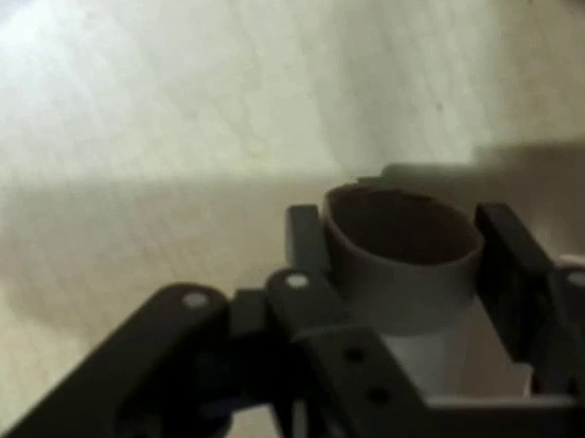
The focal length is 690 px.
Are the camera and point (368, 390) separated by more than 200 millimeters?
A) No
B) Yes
A
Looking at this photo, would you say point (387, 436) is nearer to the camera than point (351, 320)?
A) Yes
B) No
A
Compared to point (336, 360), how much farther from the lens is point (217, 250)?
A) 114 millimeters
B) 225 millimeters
A
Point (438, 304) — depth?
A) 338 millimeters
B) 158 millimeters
B
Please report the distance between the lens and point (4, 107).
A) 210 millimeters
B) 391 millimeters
A
